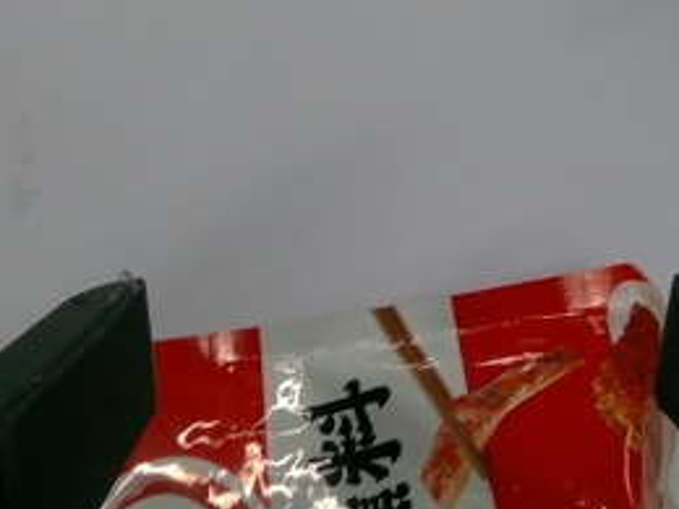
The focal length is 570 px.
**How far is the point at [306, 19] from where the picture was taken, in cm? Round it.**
I'd estimate 26 cm.

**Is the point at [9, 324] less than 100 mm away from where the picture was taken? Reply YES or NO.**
NO.

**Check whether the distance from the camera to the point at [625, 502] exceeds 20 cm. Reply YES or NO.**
NO.

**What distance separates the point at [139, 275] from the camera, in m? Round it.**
I'd estimate 0.20 m.

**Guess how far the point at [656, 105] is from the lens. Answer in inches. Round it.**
The point at [656, 105] sits about 8 in away.

